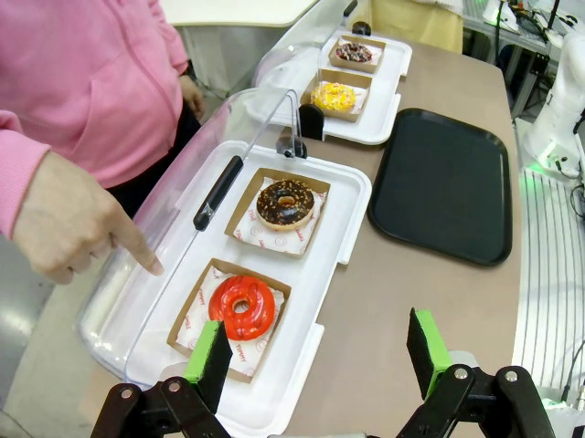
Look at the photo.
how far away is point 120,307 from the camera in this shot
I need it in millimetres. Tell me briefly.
Point 120,307 is at a depth of 287 millimetres.
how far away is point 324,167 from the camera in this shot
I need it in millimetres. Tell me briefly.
Point 324,167 is at a depth of 576 millimetres.
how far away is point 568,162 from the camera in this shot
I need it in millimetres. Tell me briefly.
Point 568,162 is at a depth of 708 millimetres.
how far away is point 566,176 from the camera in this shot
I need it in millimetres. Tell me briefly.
Point 566,176 is at a depth of 725 millimetres.
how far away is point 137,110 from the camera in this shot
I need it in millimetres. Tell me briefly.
Point 137,110 is at a depth of 525 millimetres.
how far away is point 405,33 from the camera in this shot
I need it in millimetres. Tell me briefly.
Point 405,33 is at a depth of 1403 millimetres.
